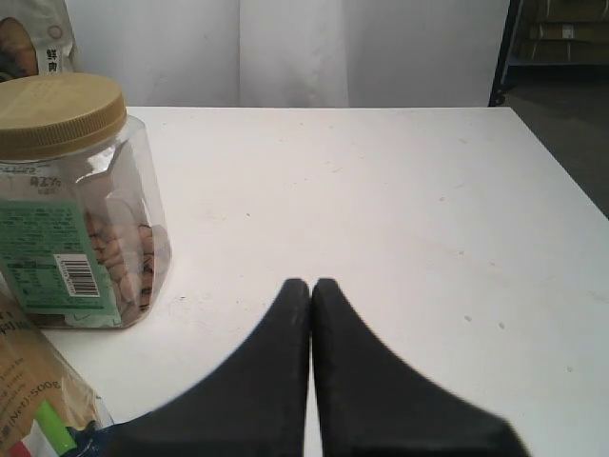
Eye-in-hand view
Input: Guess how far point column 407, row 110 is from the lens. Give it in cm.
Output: about 67.9 centimeters
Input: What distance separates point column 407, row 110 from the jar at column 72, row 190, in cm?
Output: about 51.1 centimeters
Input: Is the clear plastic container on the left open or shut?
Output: Shut, with its lid on
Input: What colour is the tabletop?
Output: White
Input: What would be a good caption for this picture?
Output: A gripper hovers over a mostly bare table with groceries gathered along its left side.
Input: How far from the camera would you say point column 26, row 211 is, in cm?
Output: about 27.9 centimeters
